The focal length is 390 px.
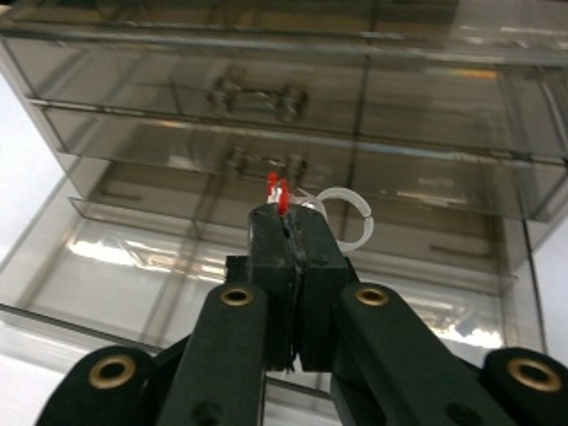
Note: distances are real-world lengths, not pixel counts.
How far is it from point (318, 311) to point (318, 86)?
8.5 centimetres

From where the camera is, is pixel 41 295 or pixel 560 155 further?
pixel 41 295

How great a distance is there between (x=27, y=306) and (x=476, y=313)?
209 millimetres

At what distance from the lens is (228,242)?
19.9 cm

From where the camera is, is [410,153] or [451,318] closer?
[410,153]

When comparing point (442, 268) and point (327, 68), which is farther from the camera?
point (442, 268)

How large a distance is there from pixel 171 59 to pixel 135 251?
0.341 feet

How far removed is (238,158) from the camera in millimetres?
164

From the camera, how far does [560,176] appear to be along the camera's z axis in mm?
142

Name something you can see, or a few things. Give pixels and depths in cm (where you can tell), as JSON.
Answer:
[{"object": "cabinet", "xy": [300, 87], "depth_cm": 13.5}, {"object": "bottom drawer", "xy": [141, 267], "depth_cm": 19.1}, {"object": "thin white ring", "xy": [345, 213]}]

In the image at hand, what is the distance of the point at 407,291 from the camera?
181 millimetres

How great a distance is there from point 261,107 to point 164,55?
0.04 meters

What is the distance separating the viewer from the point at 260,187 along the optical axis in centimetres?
22.1

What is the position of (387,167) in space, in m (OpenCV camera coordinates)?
(0.040, -0.018, 0.153)

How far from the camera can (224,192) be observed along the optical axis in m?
0.22

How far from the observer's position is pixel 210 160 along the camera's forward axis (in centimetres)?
17.0

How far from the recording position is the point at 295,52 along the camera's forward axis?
126mm

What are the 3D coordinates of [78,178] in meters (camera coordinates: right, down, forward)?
(-0.116, -0.020, 0.208)
